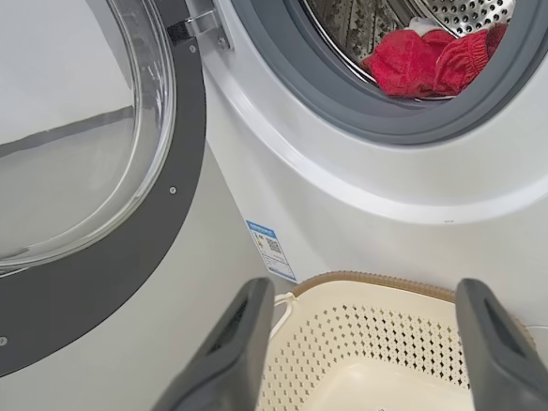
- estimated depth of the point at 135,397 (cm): 67.6
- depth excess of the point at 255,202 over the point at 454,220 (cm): 26.0
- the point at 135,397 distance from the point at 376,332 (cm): 35.8
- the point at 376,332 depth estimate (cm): 55.8
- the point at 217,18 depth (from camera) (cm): 50.4
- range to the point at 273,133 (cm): 55.2
